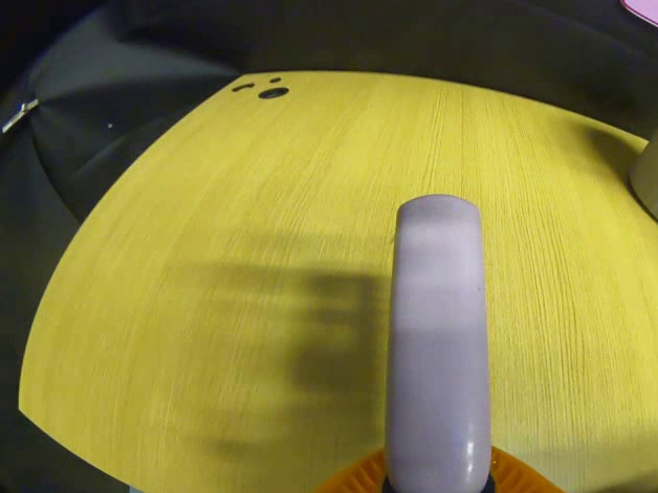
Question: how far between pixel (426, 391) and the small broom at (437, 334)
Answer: ~2.2 cm

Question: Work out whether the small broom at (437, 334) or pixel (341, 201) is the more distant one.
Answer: pixel (341, 201)

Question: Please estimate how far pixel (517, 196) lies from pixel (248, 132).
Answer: ~37.5 cm

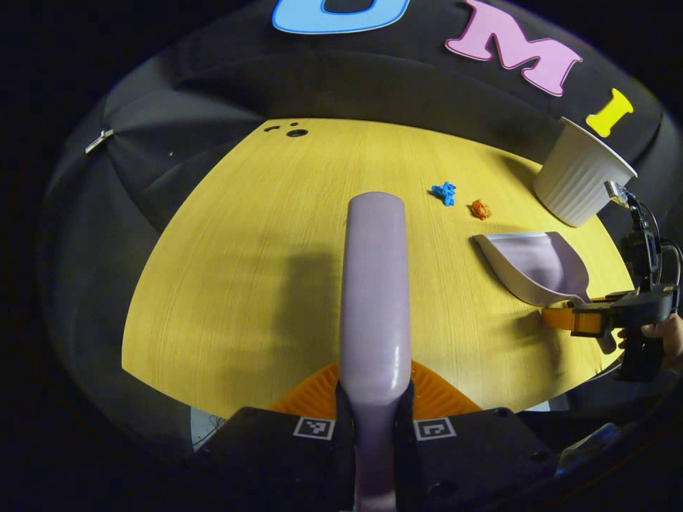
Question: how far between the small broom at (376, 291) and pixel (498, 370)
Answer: ~21.1 cm

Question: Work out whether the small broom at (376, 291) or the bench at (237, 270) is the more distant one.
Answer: the bench

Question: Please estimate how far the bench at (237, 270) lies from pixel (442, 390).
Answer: ~25.5 cm

